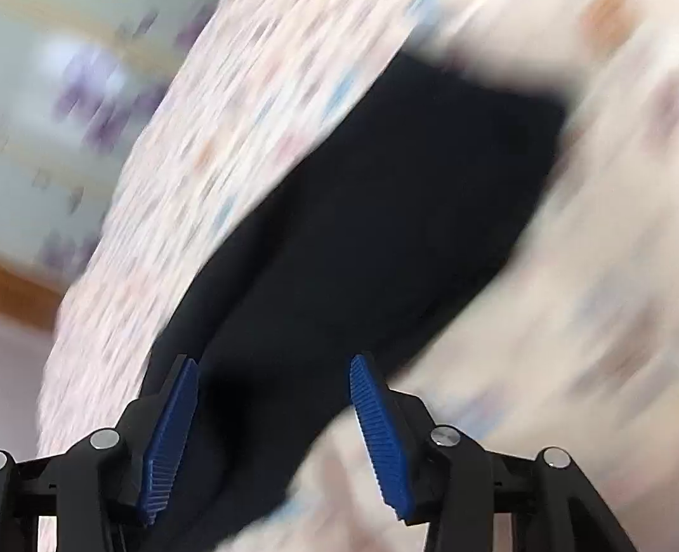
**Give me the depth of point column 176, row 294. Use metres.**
0.401 metres.

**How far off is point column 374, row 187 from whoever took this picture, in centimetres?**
19.9 centimetres.

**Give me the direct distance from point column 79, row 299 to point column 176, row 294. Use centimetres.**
96.0 centimetres.

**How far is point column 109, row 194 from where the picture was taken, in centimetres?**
201.4 centimetres.

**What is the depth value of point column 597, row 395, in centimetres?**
9.4 centimetres.

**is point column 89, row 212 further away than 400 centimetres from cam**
No.

